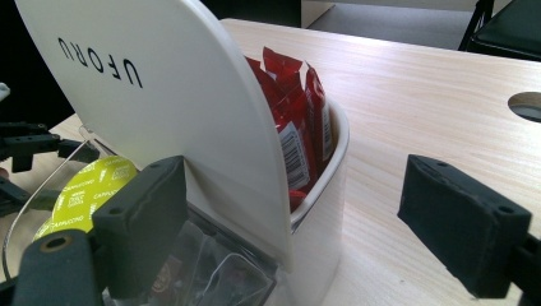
Going straight from the point at [212, 226] to the yellow-green capsule near [96, 191] covers 0.066 m.
As the crow flies, the point at [19, 181] to the point at [124, 242] is 0.417 m.
The depth of the yellow-green capsule near [96, 191] is 0.144 m.
Measured from the camera, the closer of the point at [303, 225] and the point at [338, 212] is the point at [303, 225].
The point at [212, 226] is at a depth of 0.130 m.
From the camera's viewpoint, the closer of the point at [124, 242] and the point at [500, 139] is the point at [124, 242].
